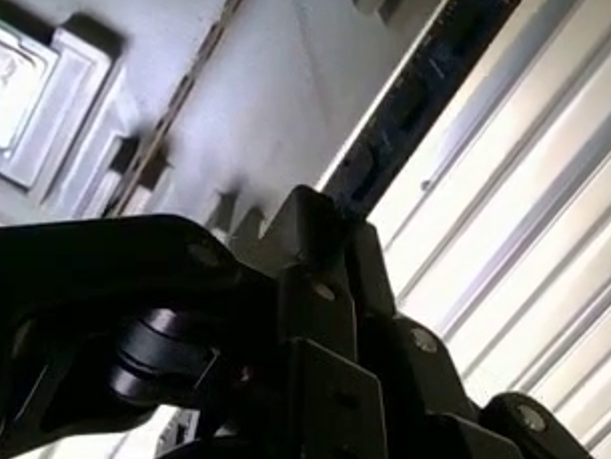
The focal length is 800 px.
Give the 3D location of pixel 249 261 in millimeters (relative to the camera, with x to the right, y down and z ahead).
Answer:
(-9, 5, 123)

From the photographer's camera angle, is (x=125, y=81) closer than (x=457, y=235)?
Yes

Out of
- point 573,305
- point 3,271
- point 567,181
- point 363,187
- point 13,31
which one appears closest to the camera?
point 3,271

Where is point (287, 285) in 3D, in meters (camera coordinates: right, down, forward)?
(-0.003, 0.008, 0.115)

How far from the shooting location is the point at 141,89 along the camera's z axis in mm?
241

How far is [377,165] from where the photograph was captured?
14.6 centimetres

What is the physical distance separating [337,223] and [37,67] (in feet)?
0.409

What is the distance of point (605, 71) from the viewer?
0.246 metres

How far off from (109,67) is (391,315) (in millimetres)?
136

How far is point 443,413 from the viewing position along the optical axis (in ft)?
0.328

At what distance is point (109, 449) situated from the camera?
1.030 feet

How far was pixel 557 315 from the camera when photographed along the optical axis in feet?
0.929

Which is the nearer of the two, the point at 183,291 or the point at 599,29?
the point at 183,291

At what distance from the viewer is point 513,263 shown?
0.901 ft

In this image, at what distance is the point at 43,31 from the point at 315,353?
175 millimetres

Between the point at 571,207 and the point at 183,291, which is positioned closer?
the point at 183,291

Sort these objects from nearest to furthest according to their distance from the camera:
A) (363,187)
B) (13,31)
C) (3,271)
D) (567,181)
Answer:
1. (3,271)
2. (363,187)
3. (13,31)
4. (567,181)

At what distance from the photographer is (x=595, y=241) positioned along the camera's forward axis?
0.888 ft

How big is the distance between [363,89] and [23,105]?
0.101m

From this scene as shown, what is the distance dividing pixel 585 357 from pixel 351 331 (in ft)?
0.680

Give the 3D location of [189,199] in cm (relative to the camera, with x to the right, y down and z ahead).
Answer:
(-3.8, -0.9, 25.7)

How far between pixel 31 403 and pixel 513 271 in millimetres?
213

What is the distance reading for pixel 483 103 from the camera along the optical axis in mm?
251
